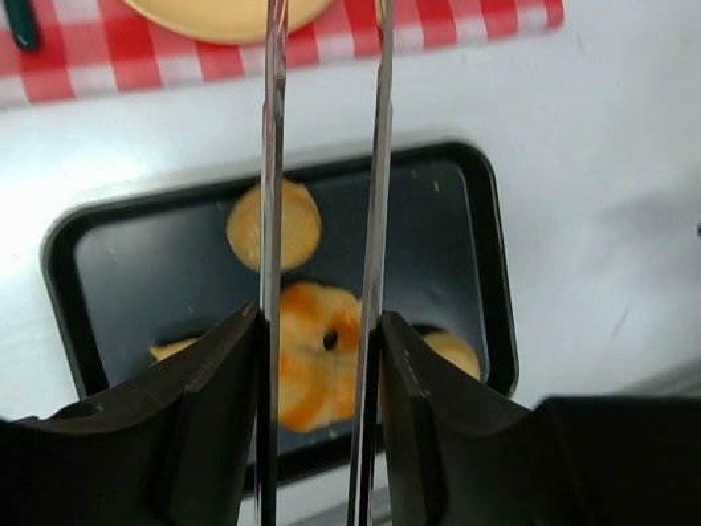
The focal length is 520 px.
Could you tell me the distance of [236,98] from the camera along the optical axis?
1.235ft

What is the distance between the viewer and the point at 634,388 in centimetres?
52.7

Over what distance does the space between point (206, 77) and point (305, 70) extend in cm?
7.5

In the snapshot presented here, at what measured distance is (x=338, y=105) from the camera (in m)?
0.401

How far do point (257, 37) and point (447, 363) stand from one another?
0.314 meters

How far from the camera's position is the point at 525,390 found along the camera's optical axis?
0.490 meters

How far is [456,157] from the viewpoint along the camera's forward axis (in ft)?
1.401

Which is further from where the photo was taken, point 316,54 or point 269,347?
point 316,54

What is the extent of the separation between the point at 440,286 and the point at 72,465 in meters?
0.412

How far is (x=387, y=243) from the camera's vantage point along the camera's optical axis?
0.427 metres

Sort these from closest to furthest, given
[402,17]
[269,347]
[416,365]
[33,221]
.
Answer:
[416,365]
[269,347]
[33,221]
[402,17]

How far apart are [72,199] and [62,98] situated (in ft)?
0.219

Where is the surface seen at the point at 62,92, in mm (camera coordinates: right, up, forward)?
(-188, 111, 332)

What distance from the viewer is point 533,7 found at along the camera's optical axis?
42.5 centimetres

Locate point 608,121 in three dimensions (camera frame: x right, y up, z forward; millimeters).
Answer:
(238, 131, 480)

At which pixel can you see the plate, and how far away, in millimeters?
(233, 4), 353 millimeters

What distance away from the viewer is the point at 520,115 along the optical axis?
0.451m

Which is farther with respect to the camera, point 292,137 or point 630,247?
point 630,247
